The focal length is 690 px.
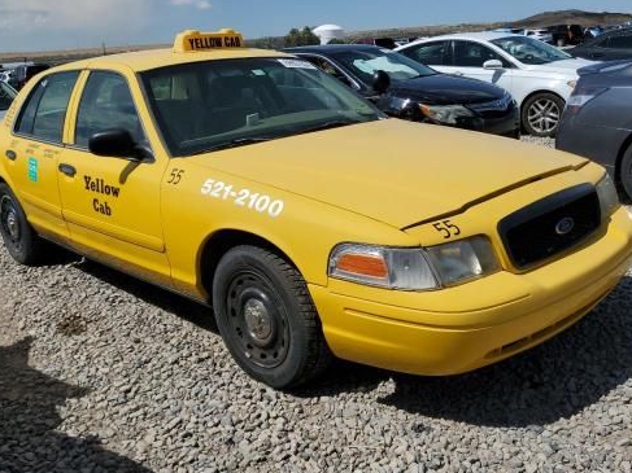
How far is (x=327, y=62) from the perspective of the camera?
8708mm

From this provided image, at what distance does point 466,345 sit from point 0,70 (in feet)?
73.9

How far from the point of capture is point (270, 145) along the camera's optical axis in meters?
3.75

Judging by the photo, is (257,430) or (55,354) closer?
(257,430)

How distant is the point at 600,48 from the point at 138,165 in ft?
38.5

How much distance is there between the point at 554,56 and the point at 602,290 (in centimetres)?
840

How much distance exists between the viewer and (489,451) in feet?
9.51

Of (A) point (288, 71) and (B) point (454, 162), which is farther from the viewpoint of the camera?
(A) point (288, 71)

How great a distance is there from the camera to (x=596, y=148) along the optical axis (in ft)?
18.9

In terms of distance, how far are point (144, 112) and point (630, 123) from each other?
3.90m

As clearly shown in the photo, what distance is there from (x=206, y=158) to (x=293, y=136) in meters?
0.57

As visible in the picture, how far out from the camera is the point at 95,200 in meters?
4.18

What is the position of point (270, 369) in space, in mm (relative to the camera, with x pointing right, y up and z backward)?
(-223, -656, -3398)

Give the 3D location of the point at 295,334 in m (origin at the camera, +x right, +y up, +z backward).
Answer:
(-0.10, -0.45, -3.17)

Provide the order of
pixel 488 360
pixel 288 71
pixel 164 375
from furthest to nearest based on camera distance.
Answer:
pixel 288 71 → pixel 164 375 → pixel 488 360

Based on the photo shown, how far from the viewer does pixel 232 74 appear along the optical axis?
4.28 m

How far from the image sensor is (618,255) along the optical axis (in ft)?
10.8

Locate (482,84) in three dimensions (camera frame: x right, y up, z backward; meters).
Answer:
(2.07, 1.89, -8.56)

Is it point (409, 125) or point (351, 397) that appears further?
point (409, 125)

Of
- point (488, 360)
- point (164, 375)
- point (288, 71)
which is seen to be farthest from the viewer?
point (288, 71)

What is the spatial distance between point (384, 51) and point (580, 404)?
7.12m

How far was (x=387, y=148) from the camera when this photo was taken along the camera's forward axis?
366 cm

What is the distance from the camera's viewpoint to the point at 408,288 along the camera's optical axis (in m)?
2.77
